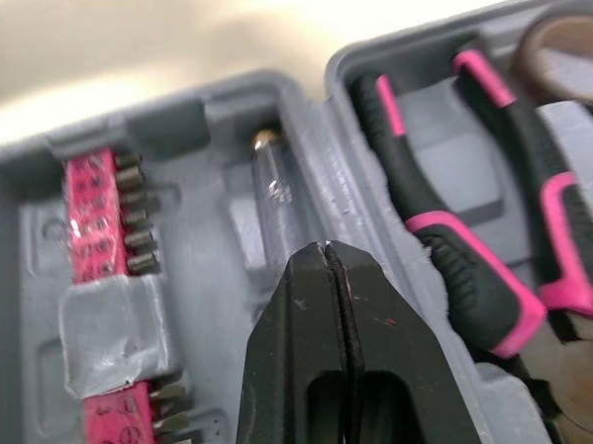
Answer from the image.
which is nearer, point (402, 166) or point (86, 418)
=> Point (86, 418).
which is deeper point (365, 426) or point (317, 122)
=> Point (317, 122).
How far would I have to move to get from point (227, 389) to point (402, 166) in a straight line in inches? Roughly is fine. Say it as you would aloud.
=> Three inches.
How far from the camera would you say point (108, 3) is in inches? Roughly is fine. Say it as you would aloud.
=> Seven inches.
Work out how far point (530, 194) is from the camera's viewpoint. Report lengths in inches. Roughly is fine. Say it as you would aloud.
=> Five inches.
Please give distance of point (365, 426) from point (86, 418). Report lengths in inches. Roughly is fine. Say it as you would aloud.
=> Three inches.
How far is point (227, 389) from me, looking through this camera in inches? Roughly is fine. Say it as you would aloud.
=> Four inches.
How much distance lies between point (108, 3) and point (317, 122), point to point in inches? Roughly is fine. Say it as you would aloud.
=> Five inches.
